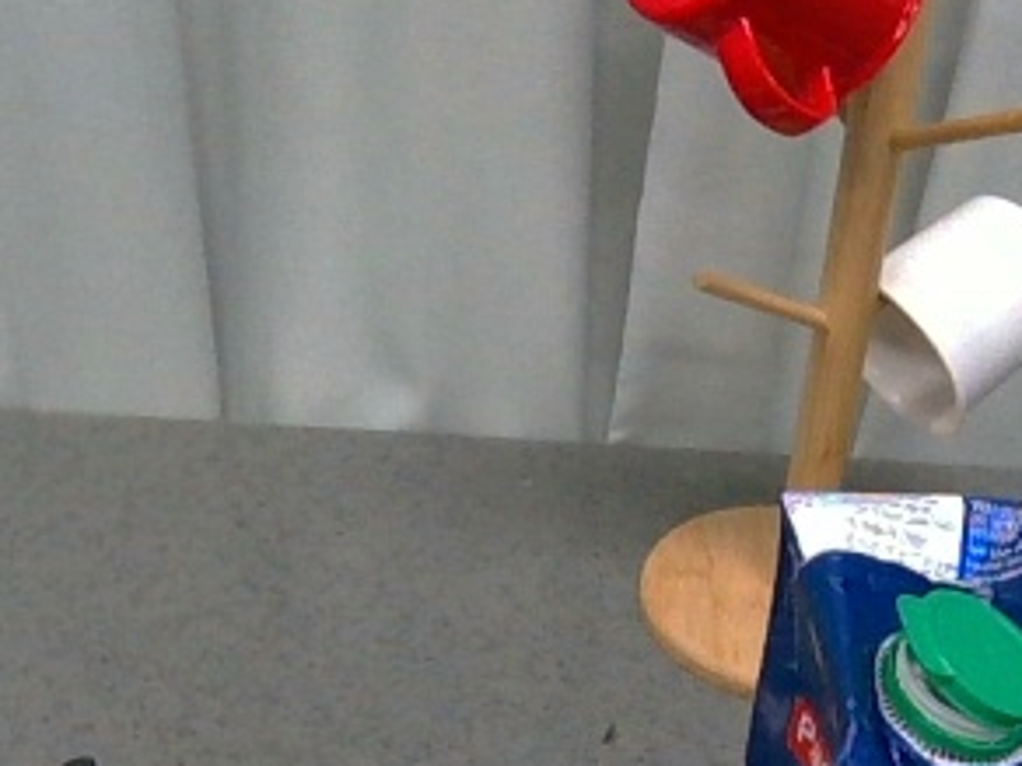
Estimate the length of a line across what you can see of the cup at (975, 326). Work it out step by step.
Real span ≈ 6.3 cm
Endpoints: (900, 248), (1017, 369)
Apparent span = √((1017 - 900)² + (369 - 248)²) = 168 px
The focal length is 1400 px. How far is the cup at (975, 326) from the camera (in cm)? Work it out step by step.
Depth = focal length · real span / apparent span = 1400 · 6.3 / 168 = 52.5 cm
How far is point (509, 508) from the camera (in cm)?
66.0
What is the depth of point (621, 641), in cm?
57.8
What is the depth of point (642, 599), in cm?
59.7
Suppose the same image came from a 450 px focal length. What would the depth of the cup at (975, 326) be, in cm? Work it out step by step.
Depth = focal length · real span / apparent span = 450 · 6.3 / 168 = 16.9 cm
